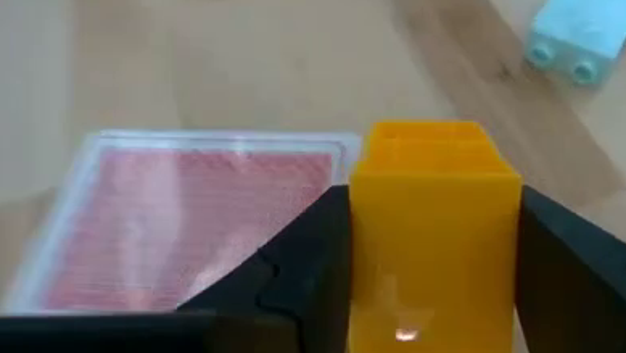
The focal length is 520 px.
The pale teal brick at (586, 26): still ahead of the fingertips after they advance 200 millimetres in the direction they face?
No
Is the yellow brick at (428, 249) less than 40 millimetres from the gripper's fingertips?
Yes
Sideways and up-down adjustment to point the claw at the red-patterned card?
Left 69 millimetres, down 23 millimetres
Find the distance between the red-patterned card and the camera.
149 millimetres
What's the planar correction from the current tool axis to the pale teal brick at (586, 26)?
Right 63 millimetres, up 23 millimetres
